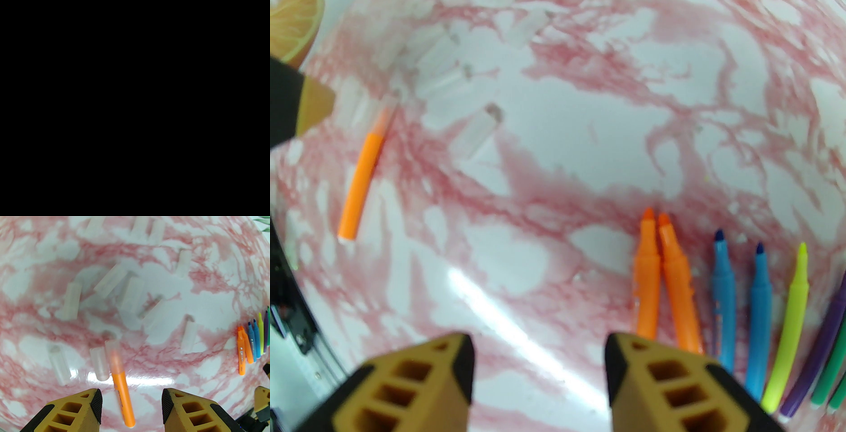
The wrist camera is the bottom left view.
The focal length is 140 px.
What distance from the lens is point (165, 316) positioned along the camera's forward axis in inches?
6.47

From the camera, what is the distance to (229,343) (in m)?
0.203

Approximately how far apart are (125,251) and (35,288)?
10.9cm

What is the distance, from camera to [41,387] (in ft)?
0.450

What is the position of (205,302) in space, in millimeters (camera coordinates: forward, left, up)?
(178, -103, 31)

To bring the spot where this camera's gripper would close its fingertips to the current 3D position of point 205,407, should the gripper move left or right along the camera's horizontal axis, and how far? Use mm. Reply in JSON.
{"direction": "right", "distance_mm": 45}

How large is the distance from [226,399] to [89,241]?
1.264ft

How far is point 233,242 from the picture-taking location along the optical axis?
186mm

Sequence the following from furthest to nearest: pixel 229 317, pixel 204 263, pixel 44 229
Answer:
pixel 229 317 → pixel 204 263 → pixel 44 229

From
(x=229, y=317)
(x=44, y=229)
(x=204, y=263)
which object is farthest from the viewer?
(x=229, y=317)

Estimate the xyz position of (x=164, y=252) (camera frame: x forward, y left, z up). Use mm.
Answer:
(154, -40, 89)

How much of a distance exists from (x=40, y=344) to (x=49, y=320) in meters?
0.030

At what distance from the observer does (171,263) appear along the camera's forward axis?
0.158m

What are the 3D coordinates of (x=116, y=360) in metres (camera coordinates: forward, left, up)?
(0.156, 0.017, -0.040)

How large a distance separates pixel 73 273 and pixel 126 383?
135 millimetres

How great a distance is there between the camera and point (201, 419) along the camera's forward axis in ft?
0.186

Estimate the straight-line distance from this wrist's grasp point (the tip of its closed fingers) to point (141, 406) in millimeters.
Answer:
107

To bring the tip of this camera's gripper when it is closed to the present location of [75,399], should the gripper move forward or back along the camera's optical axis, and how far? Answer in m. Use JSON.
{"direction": "back", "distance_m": 0.022}

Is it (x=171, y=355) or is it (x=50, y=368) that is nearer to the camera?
(x=50, y=368)

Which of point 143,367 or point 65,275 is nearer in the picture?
point 65,275

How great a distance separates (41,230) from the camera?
0.113 m

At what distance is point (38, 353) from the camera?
0.436 feet

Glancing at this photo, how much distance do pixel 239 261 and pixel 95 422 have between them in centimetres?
32.3

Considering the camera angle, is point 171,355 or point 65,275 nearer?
point 65,275

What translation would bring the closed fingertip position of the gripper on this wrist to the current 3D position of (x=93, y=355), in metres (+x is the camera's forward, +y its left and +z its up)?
(0.058, 0.036, 0.013)

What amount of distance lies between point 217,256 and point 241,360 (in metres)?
0.202

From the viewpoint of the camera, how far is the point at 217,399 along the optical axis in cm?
22.0
